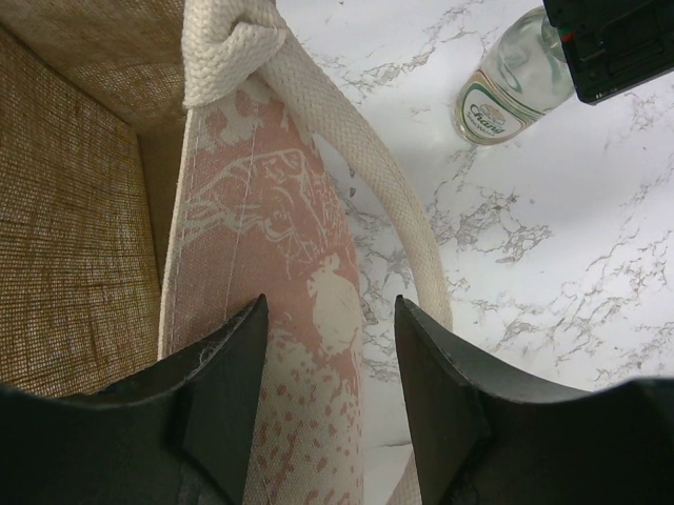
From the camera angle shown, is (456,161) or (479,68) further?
(456,161)

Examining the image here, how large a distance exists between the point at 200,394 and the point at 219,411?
1.5 centimetres

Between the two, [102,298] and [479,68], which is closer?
[102,298]

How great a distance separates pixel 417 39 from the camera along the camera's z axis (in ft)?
1.256

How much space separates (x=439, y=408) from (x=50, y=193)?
237 millimetres

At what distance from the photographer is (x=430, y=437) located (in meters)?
0.097

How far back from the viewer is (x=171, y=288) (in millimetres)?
113

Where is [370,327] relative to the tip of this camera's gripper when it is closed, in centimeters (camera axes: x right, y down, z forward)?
(3.2, 4.3, 20.6)

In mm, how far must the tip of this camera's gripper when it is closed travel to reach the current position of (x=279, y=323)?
21

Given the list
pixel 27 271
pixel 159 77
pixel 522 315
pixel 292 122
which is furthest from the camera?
pixel 522 315

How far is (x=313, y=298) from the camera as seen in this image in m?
0.165

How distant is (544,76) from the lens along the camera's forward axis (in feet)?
0.863

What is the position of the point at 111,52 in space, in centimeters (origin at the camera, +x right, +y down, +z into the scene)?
(-12.2, -11.0, 22.2)

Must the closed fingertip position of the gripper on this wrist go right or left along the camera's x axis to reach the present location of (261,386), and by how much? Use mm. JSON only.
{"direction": "left", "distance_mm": 25}

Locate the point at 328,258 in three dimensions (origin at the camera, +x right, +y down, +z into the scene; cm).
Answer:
(-0.3, 0.2, 17.1)

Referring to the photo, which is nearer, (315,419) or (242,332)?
(242,332)

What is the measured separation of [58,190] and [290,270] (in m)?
0.167

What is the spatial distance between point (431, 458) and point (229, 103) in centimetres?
10.6

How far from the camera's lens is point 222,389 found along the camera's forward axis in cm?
9.2

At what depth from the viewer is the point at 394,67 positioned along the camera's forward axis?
1.240ft

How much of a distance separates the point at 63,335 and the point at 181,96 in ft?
0.589

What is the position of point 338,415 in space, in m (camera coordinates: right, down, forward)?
(0.001, 0.067, 0.169)

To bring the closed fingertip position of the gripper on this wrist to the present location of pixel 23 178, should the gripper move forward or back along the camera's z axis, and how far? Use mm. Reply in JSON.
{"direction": "forward", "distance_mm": 56}

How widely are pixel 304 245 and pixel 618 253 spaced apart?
0.358 m

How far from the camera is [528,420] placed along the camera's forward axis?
48 mm

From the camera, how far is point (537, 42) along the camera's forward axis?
0.258m

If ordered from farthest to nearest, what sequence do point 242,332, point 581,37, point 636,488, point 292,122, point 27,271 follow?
point 27,271 > point 581,37 > point 292,122 > point 242,332 > point 636,488
